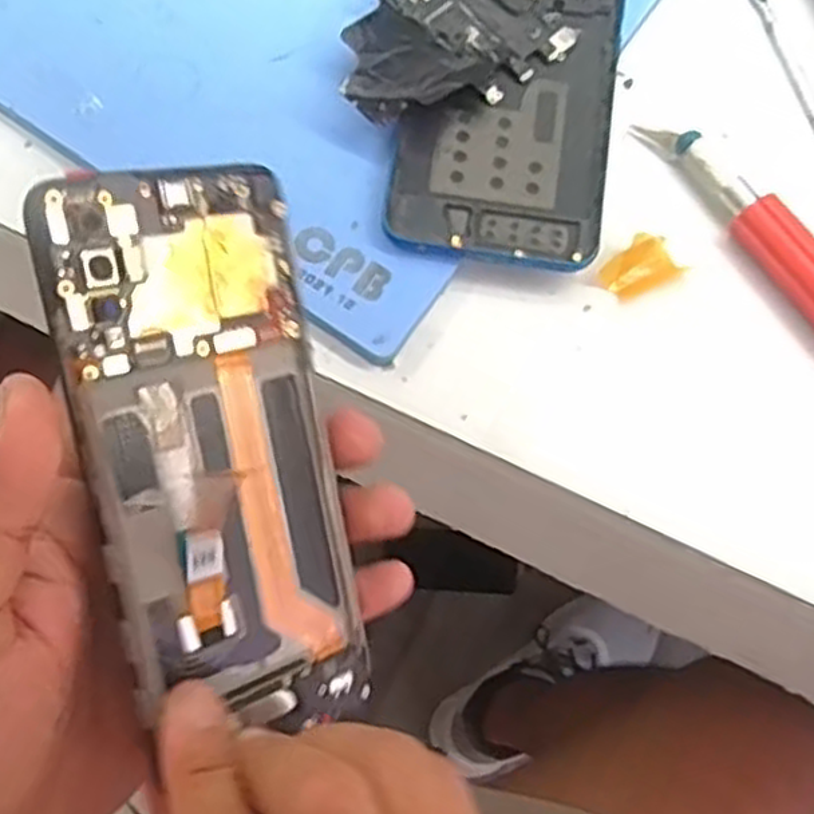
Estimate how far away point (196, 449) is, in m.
0.24
